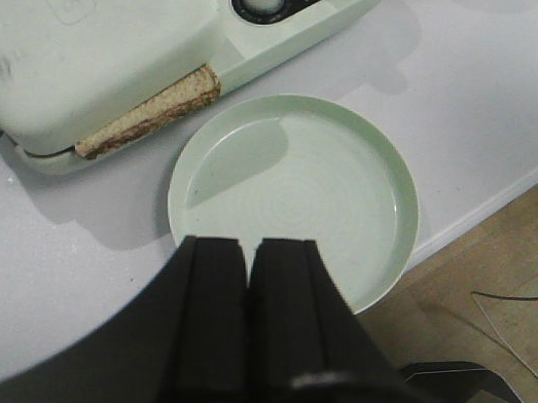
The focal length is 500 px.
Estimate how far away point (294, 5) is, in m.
0.40
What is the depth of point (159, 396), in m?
0.06
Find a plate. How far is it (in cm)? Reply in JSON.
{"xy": [288, 165], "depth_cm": 40.2}
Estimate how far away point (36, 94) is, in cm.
31.6
